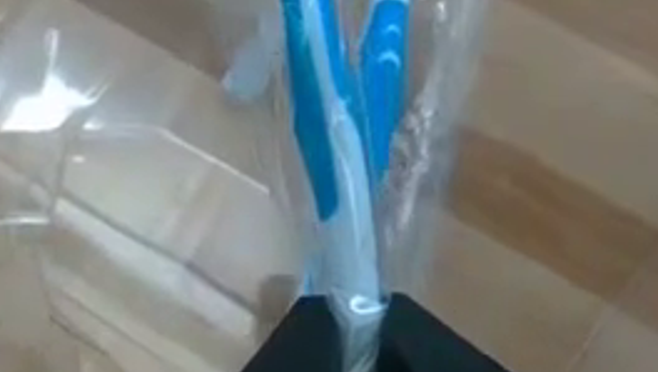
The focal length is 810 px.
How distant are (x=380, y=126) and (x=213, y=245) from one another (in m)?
0.046

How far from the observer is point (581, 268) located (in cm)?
15.9

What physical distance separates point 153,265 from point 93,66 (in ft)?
0.158

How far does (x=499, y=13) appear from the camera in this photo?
0.543ft

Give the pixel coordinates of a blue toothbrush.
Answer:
[320, 61]

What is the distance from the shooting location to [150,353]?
17.6 cm

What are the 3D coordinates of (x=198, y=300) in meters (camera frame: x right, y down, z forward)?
(-0.029, 0.025, 0.175)

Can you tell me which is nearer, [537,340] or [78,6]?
[537,340]

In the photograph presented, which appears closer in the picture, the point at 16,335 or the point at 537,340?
the point at 537,340

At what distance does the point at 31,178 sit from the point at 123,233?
27 millimetres

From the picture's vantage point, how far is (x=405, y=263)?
164 mm

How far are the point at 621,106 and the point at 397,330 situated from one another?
3.54 inches

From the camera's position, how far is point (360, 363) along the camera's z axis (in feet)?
0.309

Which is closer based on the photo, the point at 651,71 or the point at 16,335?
the point at 651,71

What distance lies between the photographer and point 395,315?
0.096 metres

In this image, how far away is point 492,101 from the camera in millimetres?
164

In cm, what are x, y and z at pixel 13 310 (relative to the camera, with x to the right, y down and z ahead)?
(-7.3, 2.9, 18.3)

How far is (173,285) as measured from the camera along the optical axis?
17.6 cm
